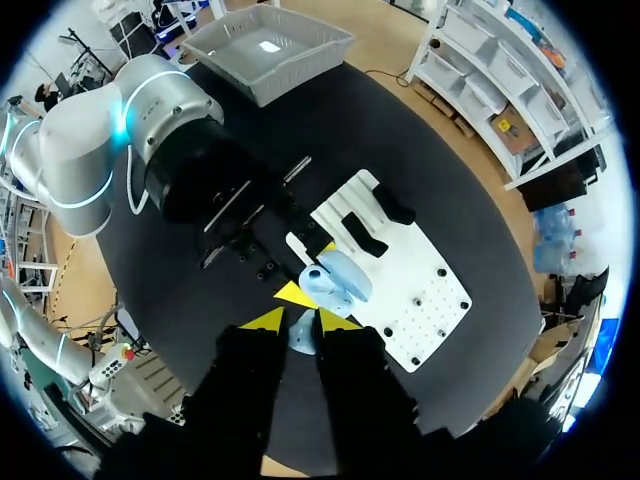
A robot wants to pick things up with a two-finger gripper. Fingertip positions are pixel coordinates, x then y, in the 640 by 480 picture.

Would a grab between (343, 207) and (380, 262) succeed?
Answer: Yes

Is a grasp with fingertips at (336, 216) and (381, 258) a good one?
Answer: Yes

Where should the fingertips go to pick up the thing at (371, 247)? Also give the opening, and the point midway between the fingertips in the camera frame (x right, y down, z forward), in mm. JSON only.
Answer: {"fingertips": [[343, 212], [378, 259]], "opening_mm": 79, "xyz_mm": [71, 4, 275]}

